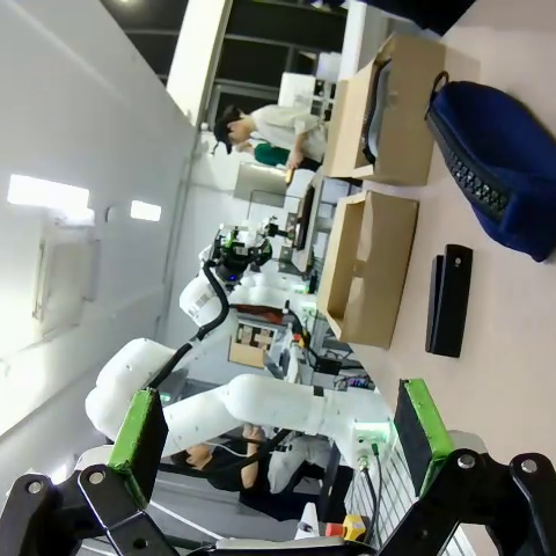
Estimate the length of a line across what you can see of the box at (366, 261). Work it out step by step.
Physical span ≈ 23.2 cm
Edge pixels: (350, 341), (381, 195)
Span in pixels = √((381 − 350)² + (341 − 195)²) = 149 px
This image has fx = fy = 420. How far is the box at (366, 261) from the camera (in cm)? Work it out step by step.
Distance = focal length × physical span ÷ span in pixels = 420 × 23.2 ÷ 149 = 65.4 cm
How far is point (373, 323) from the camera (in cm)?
64.4
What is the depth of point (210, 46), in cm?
503.0
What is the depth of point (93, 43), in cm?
249.8
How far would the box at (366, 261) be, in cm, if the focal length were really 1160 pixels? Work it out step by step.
Distance = focal length × physical span ÷ span in pixels = 1160 × 23.2 ÷ 149 = 180.6 cm
